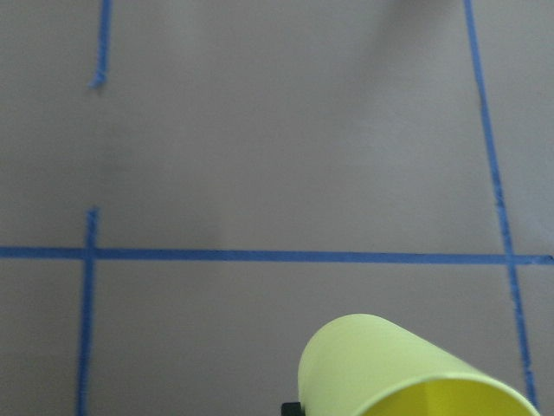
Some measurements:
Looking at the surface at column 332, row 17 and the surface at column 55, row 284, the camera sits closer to the surface at column 55, row 284.
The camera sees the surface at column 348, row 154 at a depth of 400 millimeters.
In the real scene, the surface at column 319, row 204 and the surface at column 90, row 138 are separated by 224 millimeters, point to point.
